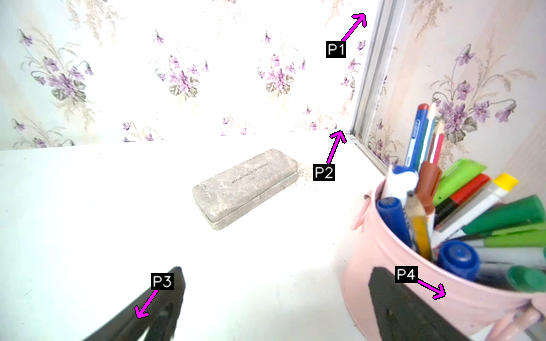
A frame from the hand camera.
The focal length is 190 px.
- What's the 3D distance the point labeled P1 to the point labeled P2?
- 9.8 in
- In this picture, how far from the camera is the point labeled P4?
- 4.3 in
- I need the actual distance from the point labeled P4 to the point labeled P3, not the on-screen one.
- 5.9 in
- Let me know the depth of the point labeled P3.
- 2.7 in
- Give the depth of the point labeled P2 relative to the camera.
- 19.2 in
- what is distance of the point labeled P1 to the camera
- 17.1 in
